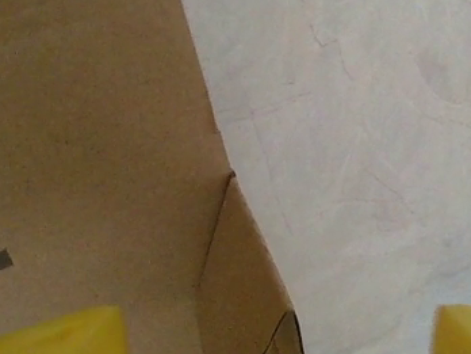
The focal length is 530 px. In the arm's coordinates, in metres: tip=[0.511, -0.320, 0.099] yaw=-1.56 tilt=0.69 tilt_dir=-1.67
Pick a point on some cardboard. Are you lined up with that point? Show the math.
Cardboard: at (30, 113)
Spot straight below the gripper: (119, 176)
Gap right in the image: about -0.017 m
Gap up in the image: about 0.023 m
Image right, in the arm's axes = (cos(yaw), sin(yaw)) = (cos(-1.56), sin(-1.56)) = (0.011, -1.000)
Image up, in the arm's axes = (-sin(yaw), cos(yaw)) = (1.000, 0.011)
Move = gap right * image right + gap up * image up = -0.017 * (0.011, -1.000) + 0.023 * (1.000, 0.011) = (0.023, 0.017) m
Target = tip + move = (0.511, -0.320) + (0.023, 0.017) = (0.534, -0.303) m
Length of the move = sqrt(0.023^2 + 0.017^2) = 0.029 m
Lined up (within 0.02 m)? 0.029 >= 0.02, so no
